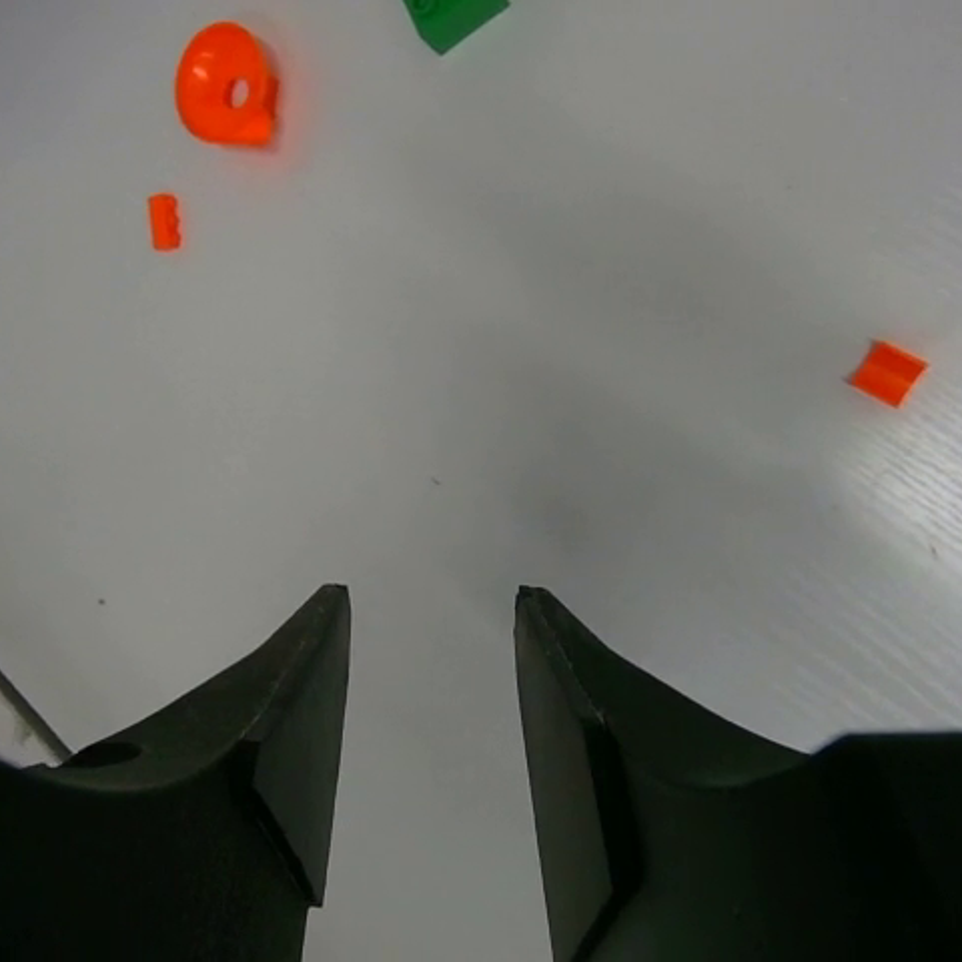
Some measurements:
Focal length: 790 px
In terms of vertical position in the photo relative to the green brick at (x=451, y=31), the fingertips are further down.
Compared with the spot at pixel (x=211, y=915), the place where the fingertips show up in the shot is higher.
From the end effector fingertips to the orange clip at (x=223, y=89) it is 28.2 centimetres.
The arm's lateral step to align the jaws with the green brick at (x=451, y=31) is 0.7 centimetres right.
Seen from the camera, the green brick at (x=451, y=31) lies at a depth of 28.9 centimetres.
